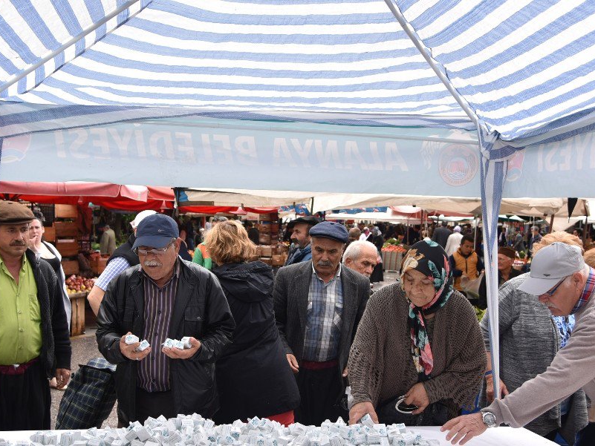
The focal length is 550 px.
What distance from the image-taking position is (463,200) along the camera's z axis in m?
9.74

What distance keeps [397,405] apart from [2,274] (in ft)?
7.91

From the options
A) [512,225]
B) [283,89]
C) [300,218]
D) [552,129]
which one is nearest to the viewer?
[552,129]

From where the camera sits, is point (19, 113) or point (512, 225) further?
point (512, 225)

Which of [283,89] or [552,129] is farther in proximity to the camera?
[283,89]

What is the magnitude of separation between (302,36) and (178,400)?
1.96 m

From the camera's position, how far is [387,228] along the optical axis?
37.4 metres

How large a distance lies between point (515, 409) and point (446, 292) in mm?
643

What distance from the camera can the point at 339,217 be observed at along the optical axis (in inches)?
748

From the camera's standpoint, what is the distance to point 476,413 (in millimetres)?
2335

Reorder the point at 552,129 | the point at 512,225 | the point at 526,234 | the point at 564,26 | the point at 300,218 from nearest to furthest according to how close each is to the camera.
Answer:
the point at 564,26
the point at 552,129
the point at 300,218
the point at 526,234
the point at 512,225

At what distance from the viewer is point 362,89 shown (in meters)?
3.18

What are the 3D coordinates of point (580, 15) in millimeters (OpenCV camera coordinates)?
(1095, -805, 2065)

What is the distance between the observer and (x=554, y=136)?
2.62 m

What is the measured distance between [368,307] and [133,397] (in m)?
1.30

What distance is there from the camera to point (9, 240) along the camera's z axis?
3347 millimetres

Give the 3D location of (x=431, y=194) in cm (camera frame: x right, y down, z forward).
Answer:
(77, -16, 313)

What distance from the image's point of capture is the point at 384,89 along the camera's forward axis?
3.19 metres

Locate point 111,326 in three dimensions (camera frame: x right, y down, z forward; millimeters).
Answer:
(-984, 546, 2956)

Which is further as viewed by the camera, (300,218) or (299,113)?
(300,218)

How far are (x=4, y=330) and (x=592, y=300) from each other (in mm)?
3111

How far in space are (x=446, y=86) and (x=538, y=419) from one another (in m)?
2.00

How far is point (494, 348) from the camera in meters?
3.05
